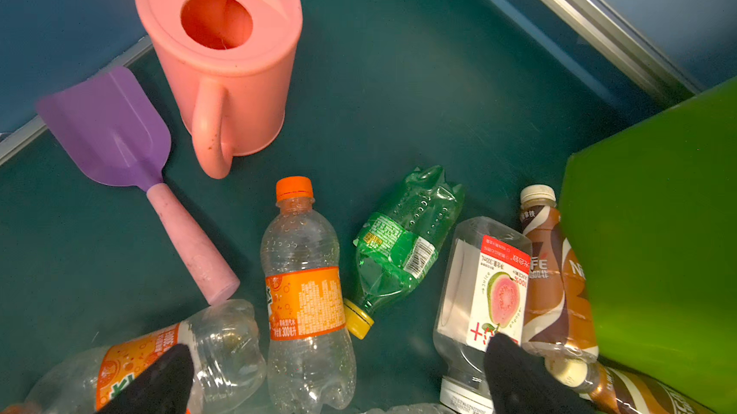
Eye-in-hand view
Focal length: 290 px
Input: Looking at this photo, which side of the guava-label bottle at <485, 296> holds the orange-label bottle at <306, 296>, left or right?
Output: left
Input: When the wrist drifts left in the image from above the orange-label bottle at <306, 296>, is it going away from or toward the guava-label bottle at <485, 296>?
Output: away from
